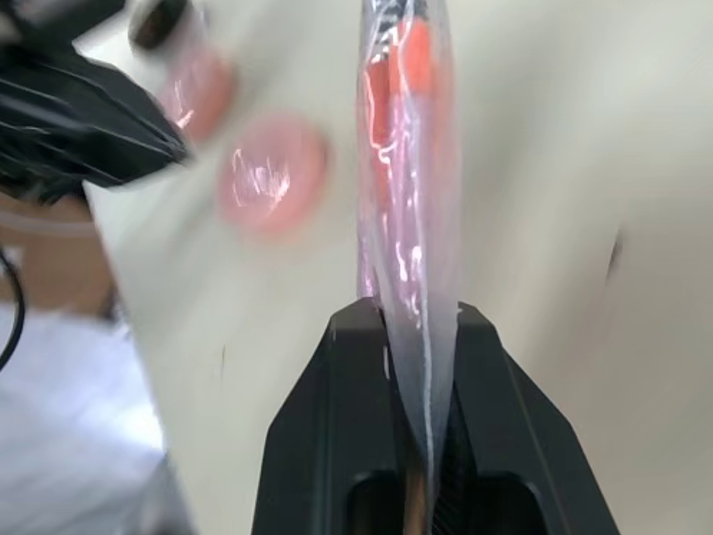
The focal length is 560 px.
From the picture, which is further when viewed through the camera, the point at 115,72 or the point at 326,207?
the point at 326,207

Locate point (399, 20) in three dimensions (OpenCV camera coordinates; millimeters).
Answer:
(6, -34, 78)

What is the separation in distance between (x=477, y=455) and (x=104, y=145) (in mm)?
110

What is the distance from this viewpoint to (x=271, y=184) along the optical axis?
239mm

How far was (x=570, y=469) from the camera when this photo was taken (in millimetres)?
62

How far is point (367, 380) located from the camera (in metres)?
0.066

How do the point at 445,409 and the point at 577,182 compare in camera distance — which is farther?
the point at 577,182

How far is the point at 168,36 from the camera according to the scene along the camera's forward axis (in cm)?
34.5

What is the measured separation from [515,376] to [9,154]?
0.472 ft

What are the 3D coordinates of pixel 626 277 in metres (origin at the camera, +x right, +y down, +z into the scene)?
(0.065, 0.002, 0.137)

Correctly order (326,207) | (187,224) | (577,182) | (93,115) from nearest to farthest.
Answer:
1. (93,115)
2. (577,182)
3. (326,207)
4. (187,224)

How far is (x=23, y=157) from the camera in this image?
0.144 metres

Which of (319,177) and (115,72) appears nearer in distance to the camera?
(115,72)

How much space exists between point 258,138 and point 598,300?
171 millimetres

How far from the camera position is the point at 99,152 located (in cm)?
13.1

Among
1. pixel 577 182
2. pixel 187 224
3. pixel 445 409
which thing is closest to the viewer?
pixel 445 409

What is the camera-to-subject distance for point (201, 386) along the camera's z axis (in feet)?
0.731

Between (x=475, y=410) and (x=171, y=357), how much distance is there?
0.666 feet

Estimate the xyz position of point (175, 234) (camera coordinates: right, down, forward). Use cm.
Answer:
(-9.0, -1.7, 28.0)

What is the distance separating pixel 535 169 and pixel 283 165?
0.369ft

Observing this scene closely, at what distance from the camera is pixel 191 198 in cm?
28.3

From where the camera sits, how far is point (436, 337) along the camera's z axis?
0.227ft
